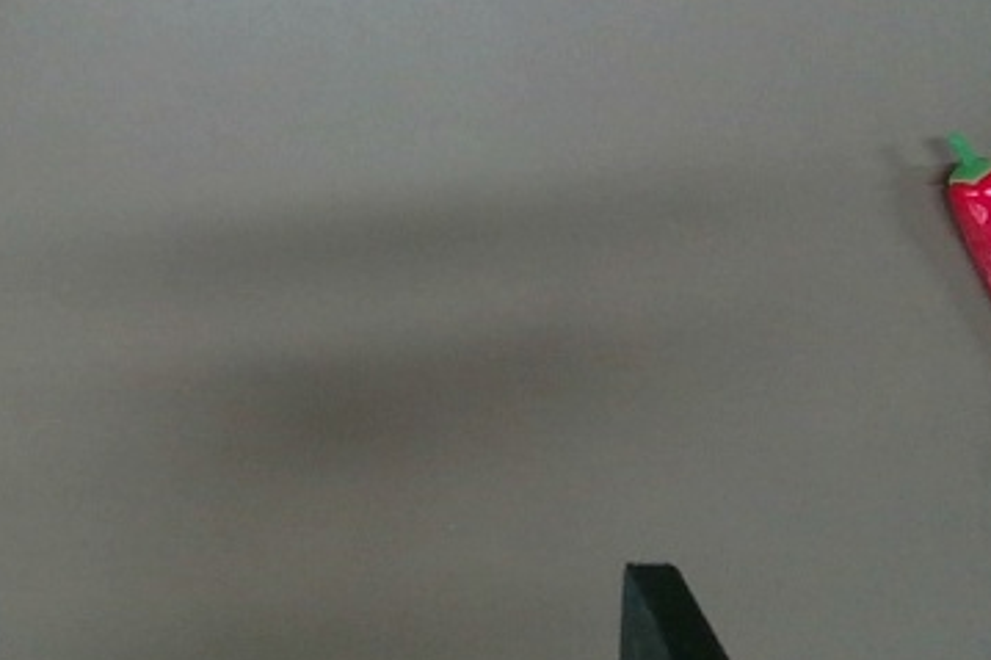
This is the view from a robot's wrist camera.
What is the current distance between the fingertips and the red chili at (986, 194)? About 427 mm
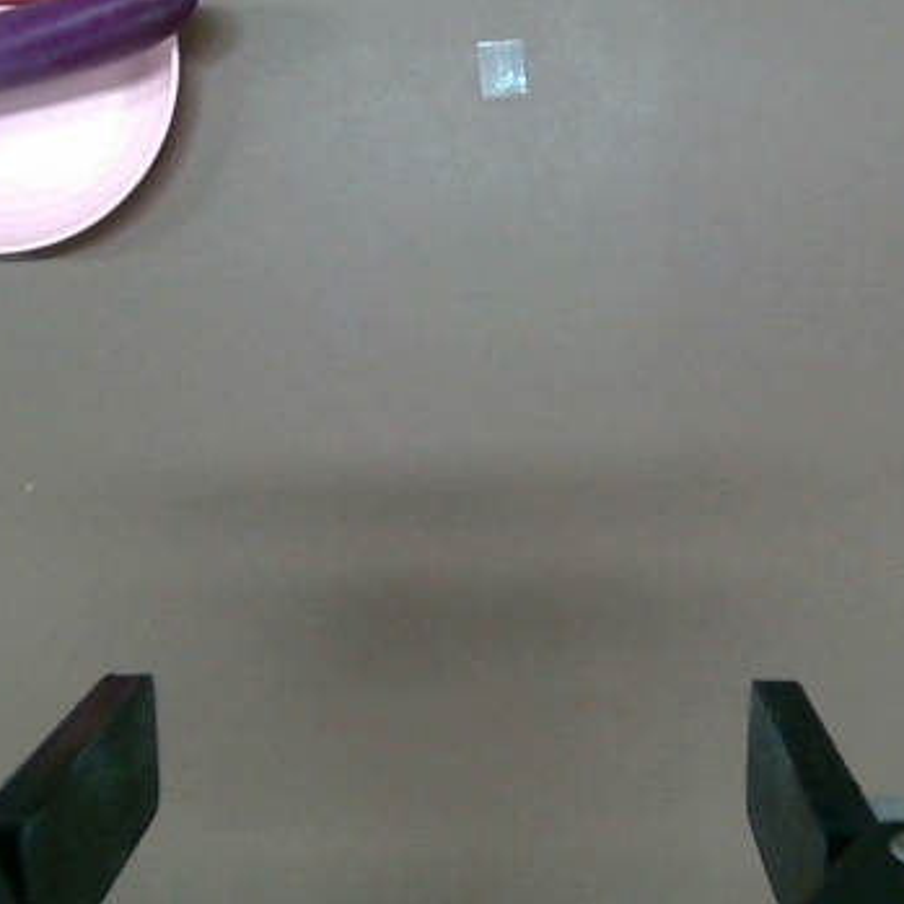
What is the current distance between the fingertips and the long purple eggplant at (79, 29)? About 434 mm
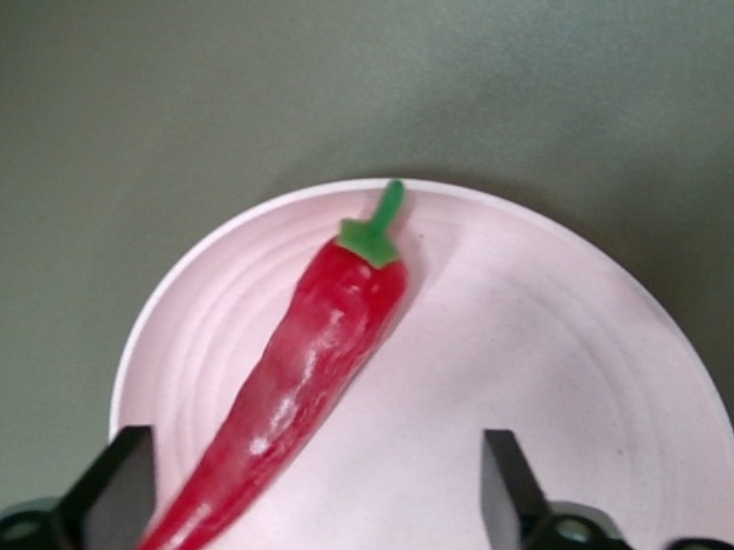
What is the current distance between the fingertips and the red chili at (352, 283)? About 45 mm
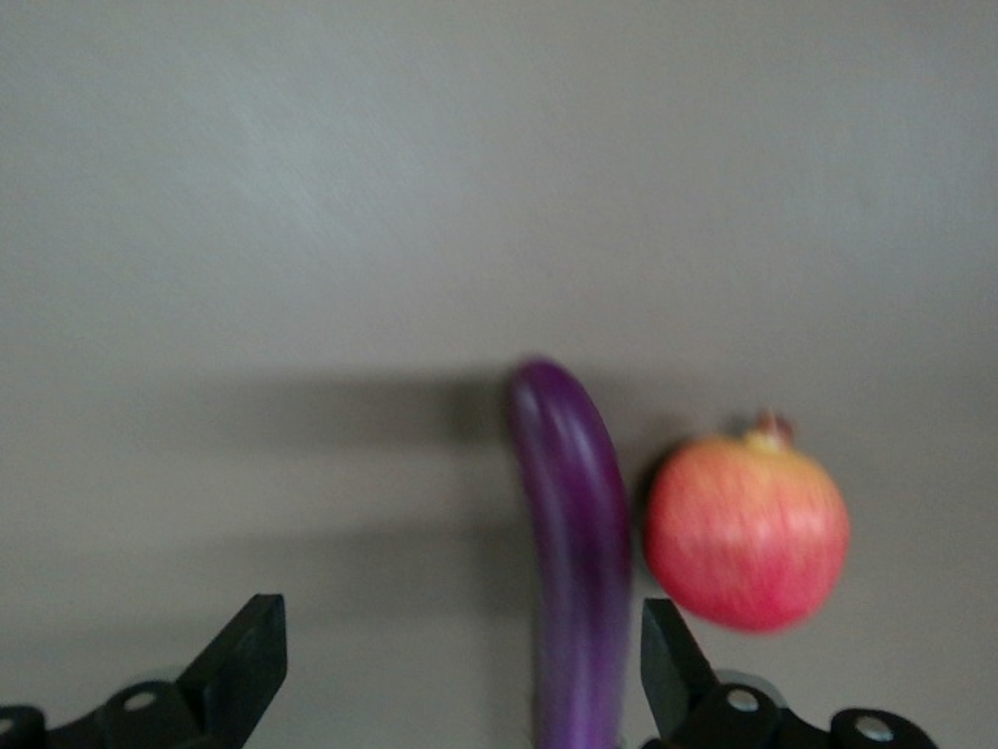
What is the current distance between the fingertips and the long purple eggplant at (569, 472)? About 86 mm
